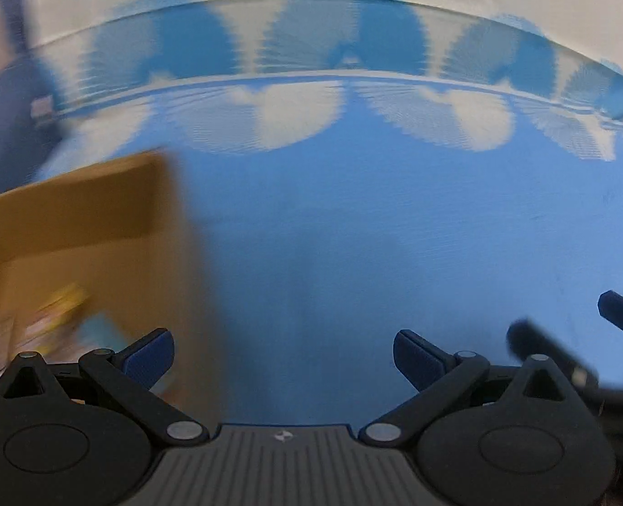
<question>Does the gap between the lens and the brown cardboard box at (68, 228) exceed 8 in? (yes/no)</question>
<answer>Yes.</answer>
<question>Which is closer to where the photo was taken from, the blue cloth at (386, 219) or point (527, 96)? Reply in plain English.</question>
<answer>Of the blue cloth at (386, 219) and point (527, 96), the lower depth value goes to the blue cloth at (386, 219).</answer>
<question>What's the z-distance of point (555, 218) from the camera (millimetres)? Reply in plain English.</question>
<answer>The z-distance from the camera to point (555, 218) is 350 mm.</answer>
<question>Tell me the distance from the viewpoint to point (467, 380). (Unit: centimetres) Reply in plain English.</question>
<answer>Measured from the camera, point (467, 380) is 7.9 cm away.</answer>
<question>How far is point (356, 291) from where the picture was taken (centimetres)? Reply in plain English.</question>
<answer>Measured from the camera, point (356, 291) is 30.6 cm away.</answer>
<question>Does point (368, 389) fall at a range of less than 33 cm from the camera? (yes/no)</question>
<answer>Yes.</answer>
